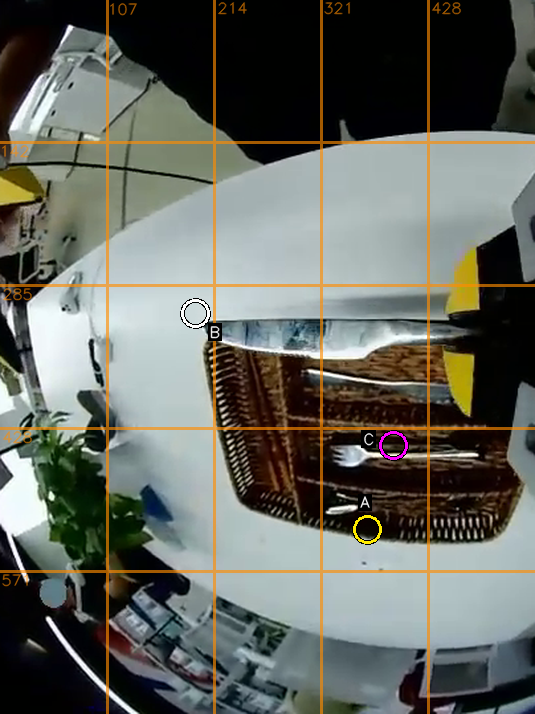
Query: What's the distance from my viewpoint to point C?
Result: 10.8 inches
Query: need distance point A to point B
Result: 14.5 inches
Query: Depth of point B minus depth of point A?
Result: 3.7 inches
